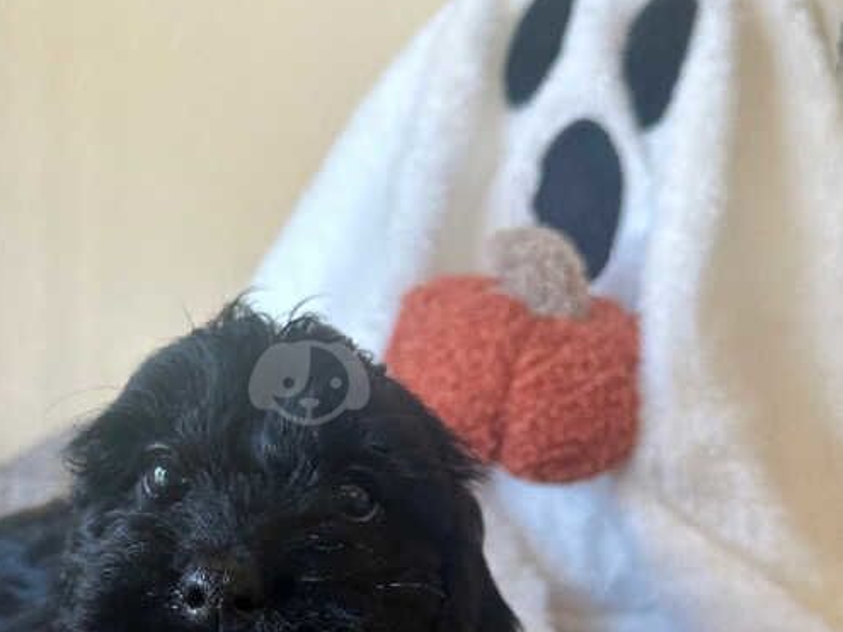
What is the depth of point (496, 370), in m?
0.34
